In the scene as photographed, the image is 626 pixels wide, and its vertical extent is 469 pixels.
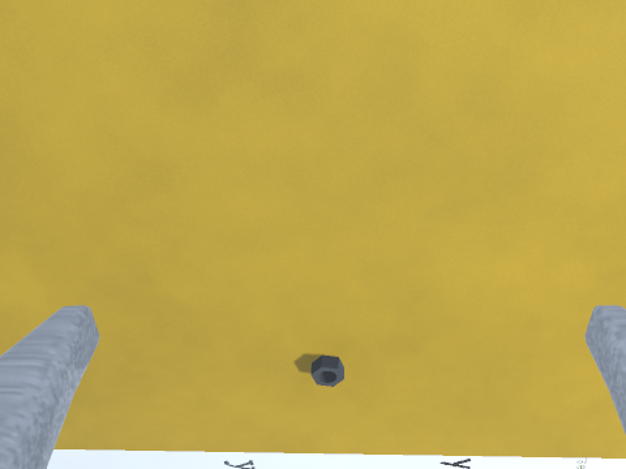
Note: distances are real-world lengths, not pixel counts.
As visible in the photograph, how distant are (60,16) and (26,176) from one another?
0.207 feet

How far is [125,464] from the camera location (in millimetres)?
351

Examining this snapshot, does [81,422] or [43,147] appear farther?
[81,422]

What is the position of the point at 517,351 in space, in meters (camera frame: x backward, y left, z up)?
(-0.277, -0.088, -0.051)

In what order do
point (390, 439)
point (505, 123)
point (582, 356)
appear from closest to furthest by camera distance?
point (505, 123), point (582, 356), point (390, 439)

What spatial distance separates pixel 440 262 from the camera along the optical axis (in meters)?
0.246

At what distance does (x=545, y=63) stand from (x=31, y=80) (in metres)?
0.157

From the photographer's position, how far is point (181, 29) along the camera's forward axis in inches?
7.55

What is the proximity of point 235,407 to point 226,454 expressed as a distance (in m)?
0.043

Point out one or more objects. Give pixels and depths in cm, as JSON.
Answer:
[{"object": "nut", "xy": [327, 370], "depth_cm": 28.1}]

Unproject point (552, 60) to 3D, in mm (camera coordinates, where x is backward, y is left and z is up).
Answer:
(-191, -72, 52)

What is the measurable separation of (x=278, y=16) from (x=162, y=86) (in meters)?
0.044

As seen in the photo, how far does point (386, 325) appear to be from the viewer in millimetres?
270

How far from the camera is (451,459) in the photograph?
1.102ft

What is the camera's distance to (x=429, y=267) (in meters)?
0.248

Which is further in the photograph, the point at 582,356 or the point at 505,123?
the point at 582,356

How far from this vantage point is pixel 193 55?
19.7 centimetres

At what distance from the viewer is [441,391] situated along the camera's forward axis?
298 millimetres
